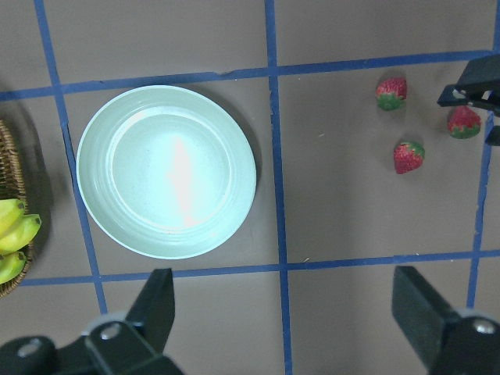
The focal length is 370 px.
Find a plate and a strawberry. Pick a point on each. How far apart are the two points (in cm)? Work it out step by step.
Plate: at (166, 163), depth ≈ 41.7 cm
Strawberry: at (391, 91), depth ≈ 37.2 cm
Difference across the image ≈ 25.1 cm
Depth difference = 41.7 − 37.2 = 4.5 cm
Straight-line distance = √(difference across the image² + depth difference²) = √(25.1² + 4.5²) = 25.5 cm
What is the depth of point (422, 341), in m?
0.118
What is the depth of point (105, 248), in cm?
45.5
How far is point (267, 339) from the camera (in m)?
0.491
